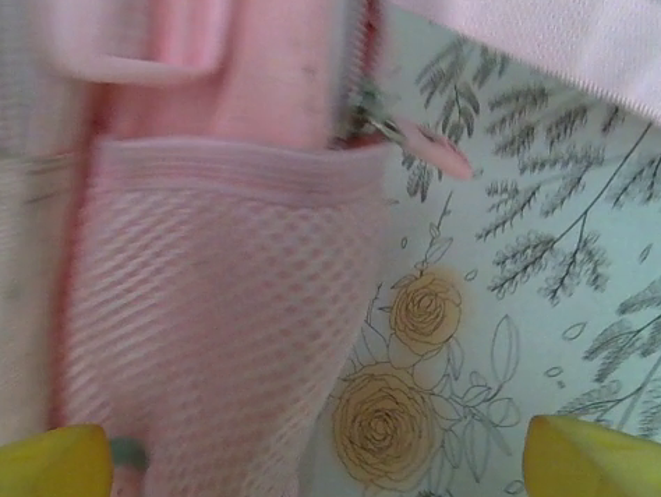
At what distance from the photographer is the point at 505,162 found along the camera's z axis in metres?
0.192

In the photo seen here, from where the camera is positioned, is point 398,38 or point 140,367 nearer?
point 140,367

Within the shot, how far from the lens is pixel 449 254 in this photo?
192mm

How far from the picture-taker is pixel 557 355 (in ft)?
0.529

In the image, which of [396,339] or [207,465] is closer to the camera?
[207,465]

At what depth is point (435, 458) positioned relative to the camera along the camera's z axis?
171mm

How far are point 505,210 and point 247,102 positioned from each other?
0.116 metres

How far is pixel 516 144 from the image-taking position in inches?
7.54

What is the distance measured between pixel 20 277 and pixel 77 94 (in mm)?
35

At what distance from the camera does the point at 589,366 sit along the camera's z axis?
0.510ft

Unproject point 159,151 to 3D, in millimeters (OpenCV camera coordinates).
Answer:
(-30, -17, 95)

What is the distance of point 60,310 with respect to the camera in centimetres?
10.3

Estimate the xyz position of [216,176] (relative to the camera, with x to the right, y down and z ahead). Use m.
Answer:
(-0.020, -0.013, 0.095)

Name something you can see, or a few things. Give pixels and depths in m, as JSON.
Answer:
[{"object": "table", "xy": [580, 263], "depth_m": 0.166}]

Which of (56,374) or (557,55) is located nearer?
(56,374)

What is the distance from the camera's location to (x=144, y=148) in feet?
0.311

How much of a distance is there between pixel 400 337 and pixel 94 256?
119mm

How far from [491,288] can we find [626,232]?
0.042 metres
